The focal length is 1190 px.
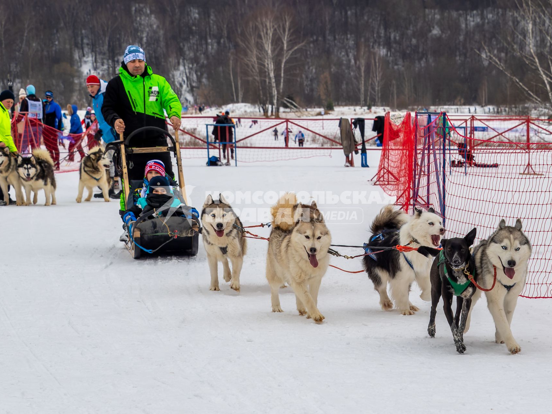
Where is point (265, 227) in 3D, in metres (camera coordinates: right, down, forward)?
(-0.12, 0.25, 14.06)

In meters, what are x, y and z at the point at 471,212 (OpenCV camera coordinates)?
(2.36, 0.07, 14.39)

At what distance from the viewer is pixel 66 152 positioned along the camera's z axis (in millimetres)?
29297

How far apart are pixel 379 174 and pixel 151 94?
33.7ft

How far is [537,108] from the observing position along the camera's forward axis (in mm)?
54944

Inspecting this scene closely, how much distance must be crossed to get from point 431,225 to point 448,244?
1.51 meters

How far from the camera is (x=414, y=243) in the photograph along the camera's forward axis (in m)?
7.94

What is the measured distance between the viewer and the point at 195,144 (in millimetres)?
38680

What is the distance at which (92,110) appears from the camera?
135 feet

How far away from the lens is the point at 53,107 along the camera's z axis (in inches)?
1059

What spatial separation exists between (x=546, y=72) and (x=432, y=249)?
32.1m

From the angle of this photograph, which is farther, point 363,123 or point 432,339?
point 363,123

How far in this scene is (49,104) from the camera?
26.7m

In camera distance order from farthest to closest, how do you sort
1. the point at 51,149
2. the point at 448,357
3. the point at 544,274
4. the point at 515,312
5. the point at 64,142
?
the point at 64,142 → the point at 51,149 → the point at 544,274 → the point at 515,312 → the point at 448,357

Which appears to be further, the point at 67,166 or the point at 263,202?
the point at 67,166

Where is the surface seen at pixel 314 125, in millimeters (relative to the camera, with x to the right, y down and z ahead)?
(1610, -3459, 50318)

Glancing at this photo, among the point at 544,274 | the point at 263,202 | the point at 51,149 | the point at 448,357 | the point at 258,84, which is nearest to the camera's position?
the point at 448,357

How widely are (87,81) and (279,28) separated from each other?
56.9 meters

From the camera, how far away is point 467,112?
7116cm

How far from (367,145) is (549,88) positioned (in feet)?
19.5

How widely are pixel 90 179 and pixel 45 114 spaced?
8.72 meters

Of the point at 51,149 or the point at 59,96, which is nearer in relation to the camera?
the point at 51,149

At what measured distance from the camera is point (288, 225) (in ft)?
27.3
